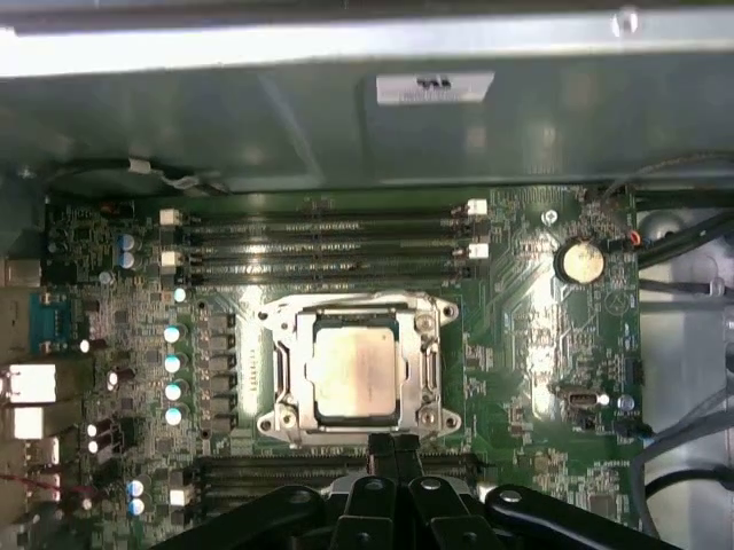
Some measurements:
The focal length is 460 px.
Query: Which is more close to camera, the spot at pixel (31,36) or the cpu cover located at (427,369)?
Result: The spot at pixel (31,36) is closer to the camera.
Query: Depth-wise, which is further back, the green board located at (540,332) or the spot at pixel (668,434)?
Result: The green board located at (540,332) is further.
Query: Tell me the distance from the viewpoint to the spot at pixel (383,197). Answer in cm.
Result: Close to 23.0 cm.
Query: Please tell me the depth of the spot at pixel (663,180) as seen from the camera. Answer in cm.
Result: Somewhere near 22.8 cm.
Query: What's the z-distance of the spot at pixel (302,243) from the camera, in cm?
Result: Depth: 23.1 cm.
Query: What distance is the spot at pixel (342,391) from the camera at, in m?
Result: Roughly 0.223 m.
